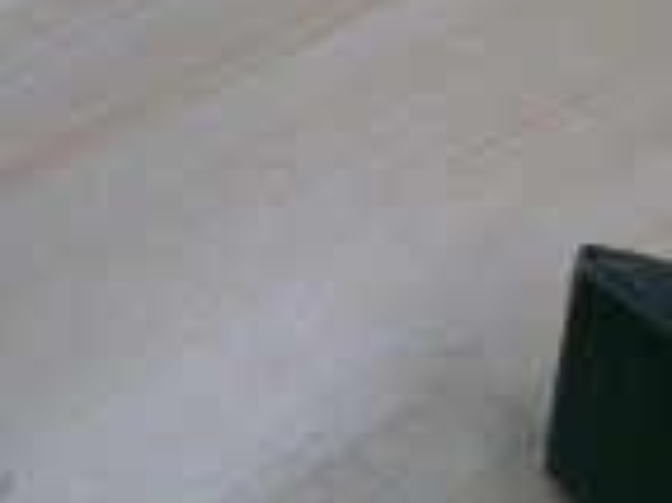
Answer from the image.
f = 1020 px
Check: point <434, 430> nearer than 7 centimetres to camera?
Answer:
no
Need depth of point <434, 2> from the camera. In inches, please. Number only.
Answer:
5.7
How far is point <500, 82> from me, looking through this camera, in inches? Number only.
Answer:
5.6
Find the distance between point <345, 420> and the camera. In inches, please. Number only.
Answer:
4.5
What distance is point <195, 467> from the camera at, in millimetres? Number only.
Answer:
108
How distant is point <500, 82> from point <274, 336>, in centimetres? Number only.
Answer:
4.8
